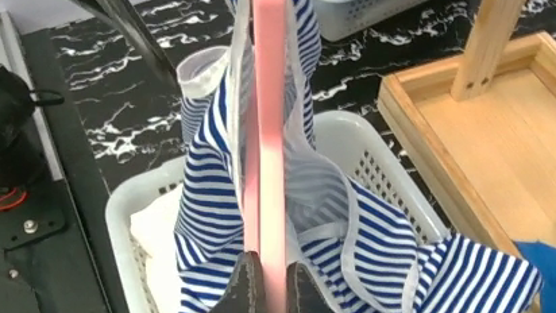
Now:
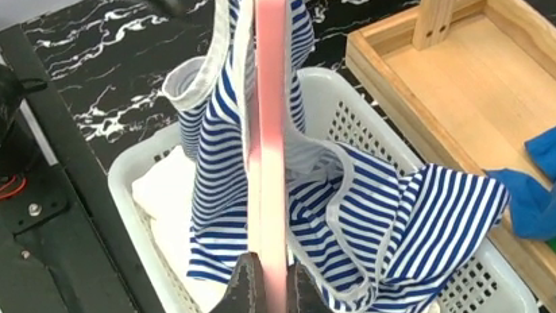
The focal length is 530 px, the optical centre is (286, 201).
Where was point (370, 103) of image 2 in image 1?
[398, 153]
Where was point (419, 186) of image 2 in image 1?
[441, 258]
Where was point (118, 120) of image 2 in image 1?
[131, 140]
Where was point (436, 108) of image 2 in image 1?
[469, 166]
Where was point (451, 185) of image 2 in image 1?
[478, 262]
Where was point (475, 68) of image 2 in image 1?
[516, 126]
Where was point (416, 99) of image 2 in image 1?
[448, 155]
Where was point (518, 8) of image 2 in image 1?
out of view
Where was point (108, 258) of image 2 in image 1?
[99, 288]
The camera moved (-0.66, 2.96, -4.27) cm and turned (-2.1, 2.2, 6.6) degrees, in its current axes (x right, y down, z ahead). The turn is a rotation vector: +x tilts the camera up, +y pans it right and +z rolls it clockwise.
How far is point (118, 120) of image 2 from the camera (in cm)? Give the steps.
Match in image 1: (131, 140)
Lens distortion: small
With the camera's turn undone = (131, 140) rotated by (2.1, -2.2, -6.6) degrees = (101, 139)
Shift in y = 139 - 120 = 19 px
Pixels from centre = 139 - 201 = -62 px
Depth = (focal length * move down - pixels from centre * move ahead) / shift = (530 * 2.96 - (-62) * (-4.27)) / 19 = (1568.8 - 264.74) / 19 = 1304.06 / 19 = 68.6 cm
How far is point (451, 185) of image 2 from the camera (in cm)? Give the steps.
Match in image 1: (478, 262)
Lens distortion: small
With the camera's turn undone = (478, 262) rotated by (2.1, -2.2, -6.6) degrees = (459, 221)
Shift in y = 221 - 185 = 36 px
Pixels from centre = 221 - 201 = 20 px
Depth = (focal length * move down - pixels from centre * move ahead) / shift = (530 * 2.96 - 20 * (-4.27)) / 36 = (1568.8 - (-85.4)) / 36 = 1654.2 / 36 = 46.0 cm
